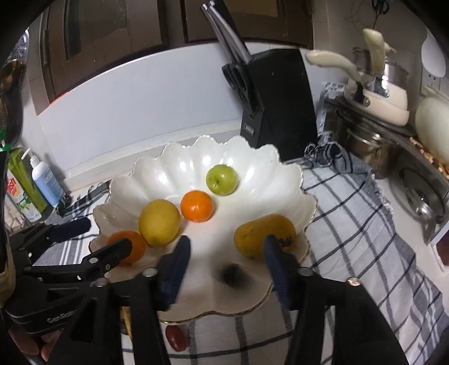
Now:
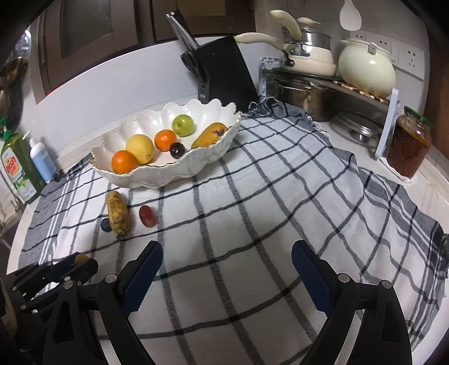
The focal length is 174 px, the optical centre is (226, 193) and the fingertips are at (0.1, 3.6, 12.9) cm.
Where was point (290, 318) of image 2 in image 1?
out of view
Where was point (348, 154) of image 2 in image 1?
[410, 253]
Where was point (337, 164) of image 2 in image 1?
[397, 269]
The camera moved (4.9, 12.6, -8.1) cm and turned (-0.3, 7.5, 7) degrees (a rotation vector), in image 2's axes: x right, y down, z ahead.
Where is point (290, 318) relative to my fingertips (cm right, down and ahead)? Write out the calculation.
Match in image 1: out of view, so can't triangulate
Depth by eye ≈ 11.5 cm
Right of the camera ≈ 5.5 cm
Down from the camera ≈ 11.0 cm
From the fingertips = (right, down, depth) - fingertips = (5.5, 11.0, 11.5) - (0.1, 3.6, 12.9) = (5.4, 7.4, -1.4) cm
Between the fingers? no
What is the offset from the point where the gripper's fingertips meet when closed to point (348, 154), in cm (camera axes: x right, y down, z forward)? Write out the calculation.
Match in image 1: (410, 253)
Lens distortion: too large to triangulate
Depth by eye ≈ 25.0 cm
Right of the camera ≈ 21.7 cm
Down from the camera ≈ -7.0 cm
From the fingertips = (right, down, depth) - fingertips = (21.7, -7.0, 25.0) - (0.1, 3.6, 12.9) = (21.6, -10.6, 12.1) cm
Between the fingers? no
